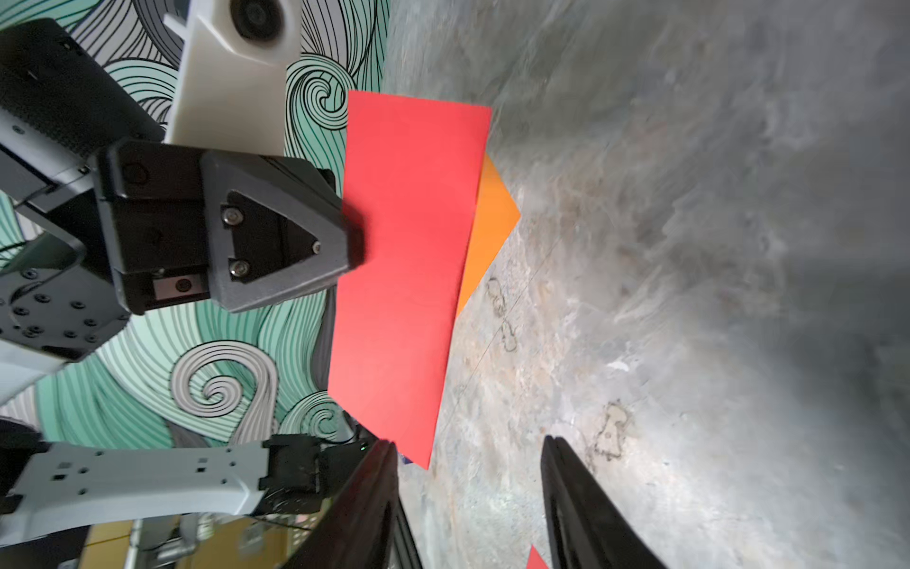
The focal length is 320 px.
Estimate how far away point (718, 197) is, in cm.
11.8
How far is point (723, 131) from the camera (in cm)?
11.7
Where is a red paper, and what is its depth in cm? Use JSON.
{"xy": [415, 141], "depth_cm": 10.0}
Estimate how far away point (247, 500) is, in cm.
37.3
